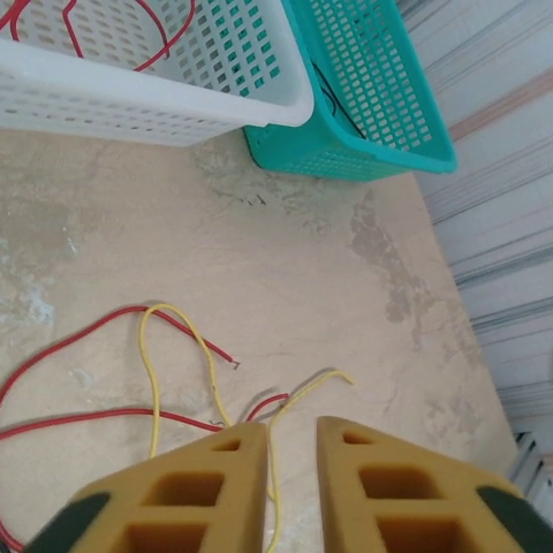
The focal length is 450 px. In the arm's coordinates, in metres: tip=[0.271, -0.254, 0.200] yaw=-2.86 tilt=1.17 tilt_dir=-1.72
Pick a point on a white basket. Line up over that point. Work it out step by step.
White basket: at (234, 74)
Spot straight below the gripper: (7, 488)
Gap right in the picture ≈ 0.052 m
Gap up in the picture ≈ 0.284 m
Picture right, in the arm's axes = (cos(yaw), sin(yaw)) = (cos(-2.86), sin(-2.86)) = (-0.961, -0.278)
Picture up, in the arm's axes = (-sin(yaw), cos(yaw)) = (0.278, -0.961)
Move = gap right × picture right + gap up × picture up = 0.052 × (-0.961, -0.278) + 0.284 × (0.278, -0.961) = (0.029, -0.287) m
Goal = tip + move = (0.271, -0.254) + (0.029, -0.287) = (0.300, -0.541) m
Distance to move = √(0.029² + (-0.287)²) = 0.288 m
Lined up already (within 0.02 m)? 0.288 ≥ 0.02, so no
